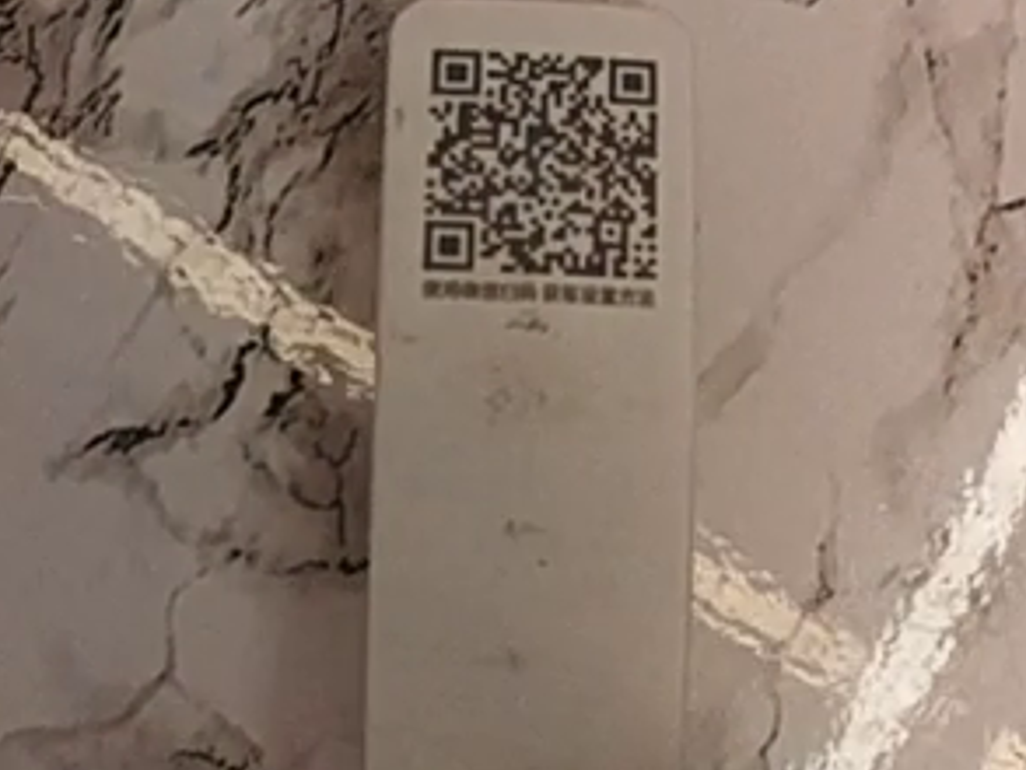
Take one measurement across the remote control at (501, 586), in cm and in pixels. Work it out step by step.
True size ≈ 3.4 cm
Endpoints: (372, 583), (687, 591)
Size in the image = √((687 − 372)² + (591 − 583)²) = 315 px
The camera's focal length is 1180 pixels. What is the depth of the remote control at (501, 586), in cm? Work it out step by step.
Distance = focal length × true size / size in the image = 1180 × 3.4 / 315 = 12.7 cm
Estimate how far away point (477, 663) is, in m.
0.12
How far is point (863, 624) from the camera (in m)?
0.14
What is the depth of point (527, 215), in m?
0.13
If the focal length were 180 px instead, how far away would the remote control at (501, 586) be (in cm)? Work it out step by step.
Distance = focal length × true size / size in the image = 180 × 3.4 / 315 = 1.9 cm
